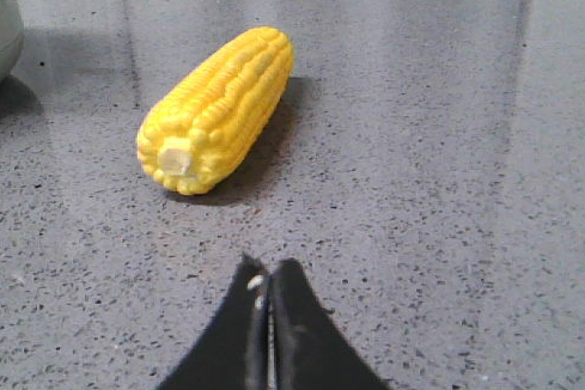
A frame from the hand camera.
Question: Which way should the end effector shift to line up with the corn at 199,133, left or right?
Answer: Left.

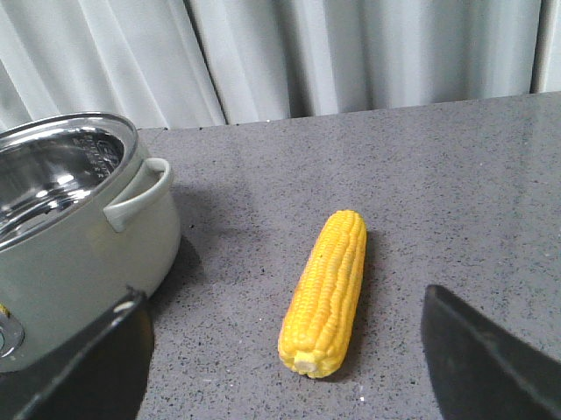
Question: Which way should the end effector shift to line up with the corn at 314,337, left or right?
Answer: Right.

